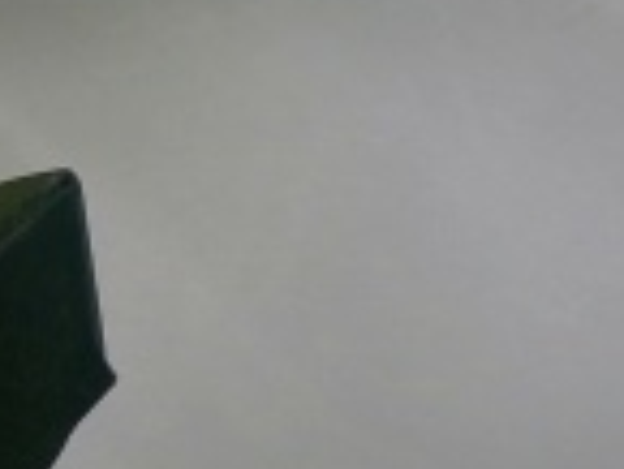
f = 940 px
Comparing how far point (548,398) and point (148,96) are from the camera, the farther is point (148,96).
Along the camera's viewing axis, point (367,114) is 210 millimeters out.
The z-distance from the camera to point (264,359) is 166 millimeters.
The range from the camera to point (204,428) is 158 millimeters.
From the camera's viewpoint, the farther of point (415,354) and point (234,83) is point (234,83).
